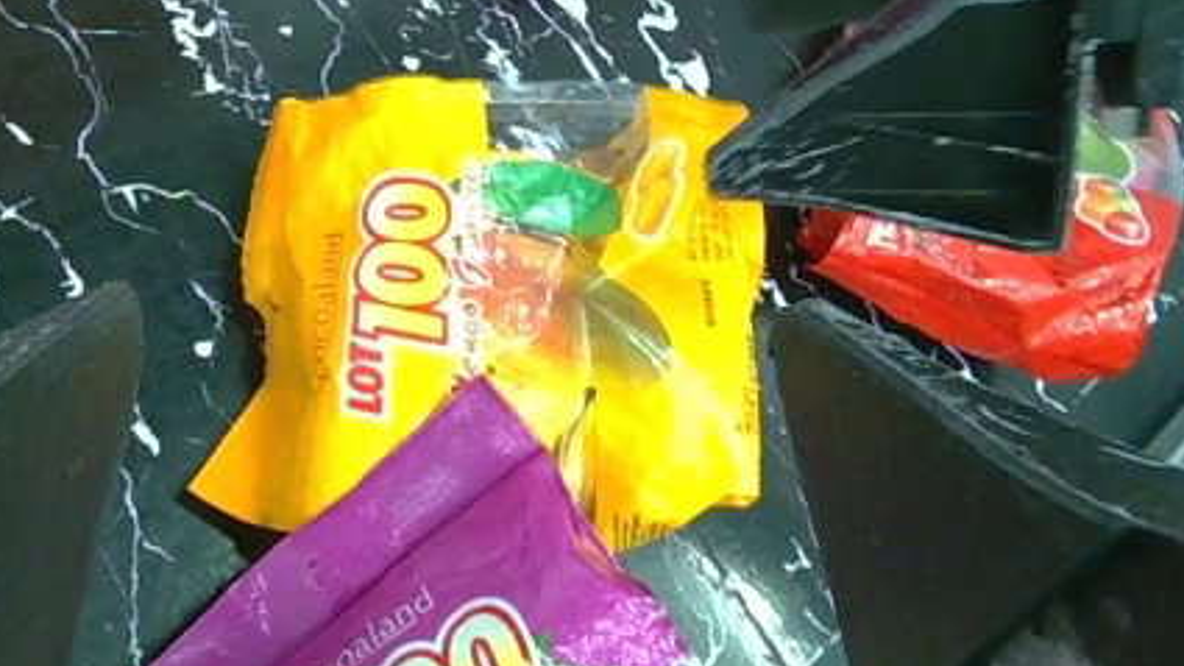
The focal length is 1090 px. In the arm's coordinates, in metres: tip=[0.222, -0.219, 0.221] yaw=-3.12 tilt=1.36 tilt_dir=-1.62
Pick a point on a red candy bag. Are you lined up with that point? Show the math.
Red candy bag: pixel (1065, 319)
Going straight down, the gripper lands at: (273, 528)
Offset right in the image ~ 0.281 m
Offset up in the image ~ 0.088 m
Image right, in the arm's axes = (cos(yaw), sin(yaw)) = (cos(-3.12), sin(-3.12)) = (-1.000, -0.022)
Image up, in the arm's axes = (-sin(yaw), cos(yaw)) = (0.022, -1.000)
Move = offset right * image right + offset up * image up = 0.281 * (-1.000, -0.022) + 0.088 * (0.022, -1.000) = (-0.279, -0.094) m
Goal = tip + move = (0.222, -0.219) + (-0.279, -0.094) = (-0.057, -0.313) m
Distance to move = sqrt((-0.279)**2 + (-0.094)**2) = 0.294 m
Lined up (within 0.02 m)? 0.294 >= 0.02, so no
